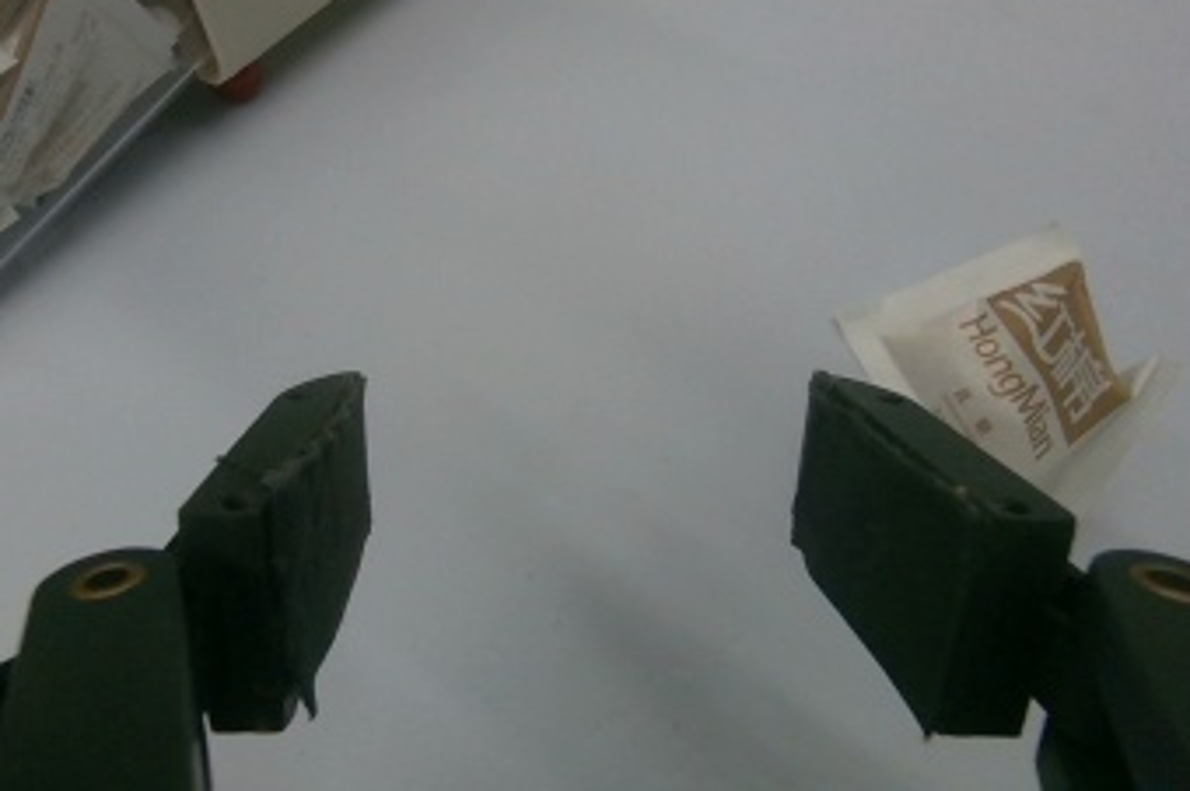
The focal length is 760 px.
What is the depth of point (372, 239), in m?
0.20
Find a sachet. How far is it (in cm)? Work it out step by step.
Pixel: (1020, 362)
Endpoints: (933, 281), (1141, 422)
Span in the image = √((1141 - 933)² + (422 - 281)²) = 251 px
True span ≈ 5.2 cm
Distance = focal length × true span / span in the image = 760 × 5.2 / 251 = 15.7 cm
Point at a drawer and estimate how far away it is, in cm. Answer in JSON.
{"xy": [36, 215], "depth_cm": 19.3}
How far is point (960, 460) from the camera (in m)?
0.08
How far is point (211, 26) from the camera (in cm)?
20.5
